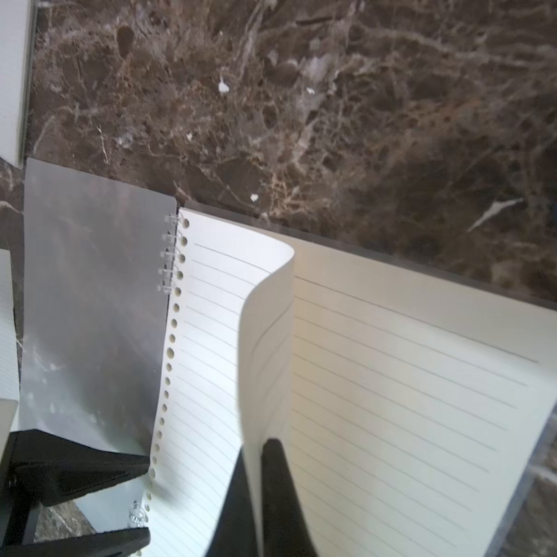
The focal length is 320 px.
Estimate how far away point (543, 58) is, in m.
0.10
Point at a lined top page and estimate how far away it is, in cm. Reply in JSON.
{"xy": [225, 259], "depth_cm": 17.6}
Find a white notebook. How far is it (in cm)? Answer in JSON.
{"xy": [401, 372], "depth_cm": 13.7}
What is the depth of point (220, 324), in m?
0.18
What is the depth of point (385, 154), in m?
0.13
